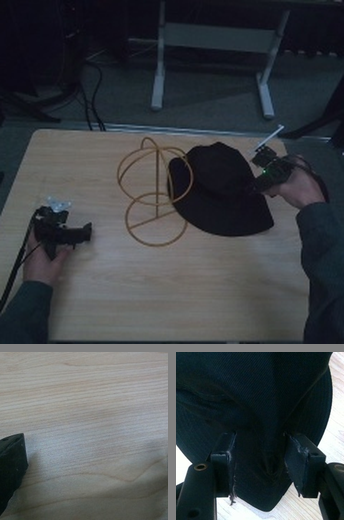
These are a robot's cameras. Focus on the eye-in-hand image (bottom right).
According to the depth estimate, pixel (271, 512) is 22 centimeters from the camera.
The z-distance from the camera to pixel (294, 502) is 22 centimeters.
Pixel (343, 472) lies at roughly 7 centimeters from the camera.
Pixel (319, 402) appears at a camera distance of 23 centimeters.
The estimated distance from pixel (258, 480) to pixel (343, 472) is 14 centimeters.
